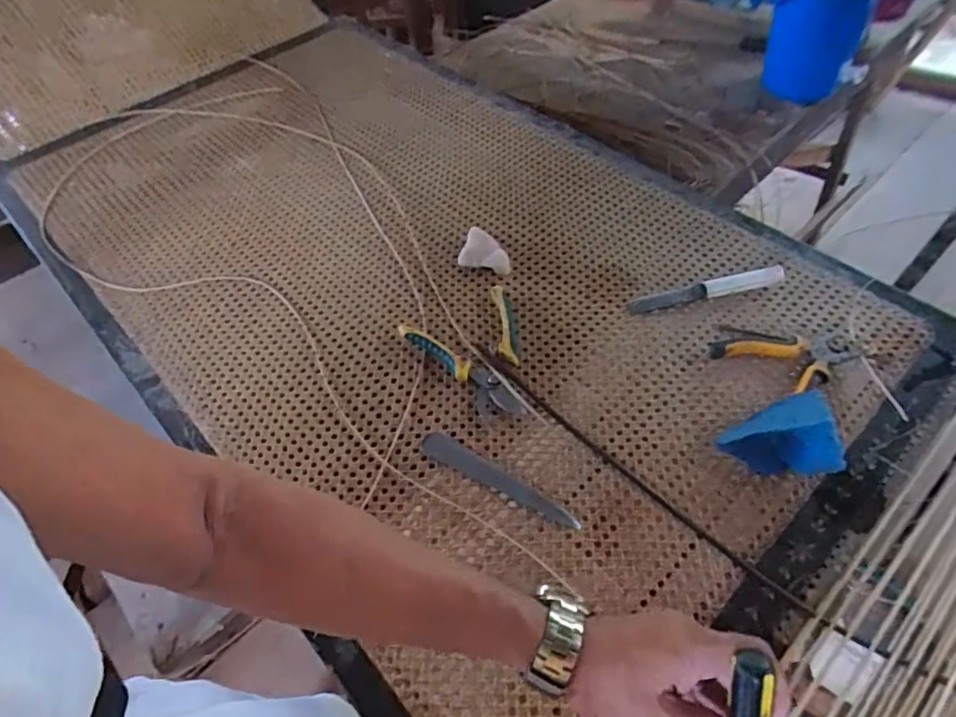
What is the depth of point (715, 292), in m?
0.711
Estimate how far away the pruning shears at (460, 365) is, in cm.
68.3
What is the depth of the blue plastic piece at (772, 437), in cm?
57.2
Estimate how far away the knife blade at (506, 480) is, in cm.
59.8
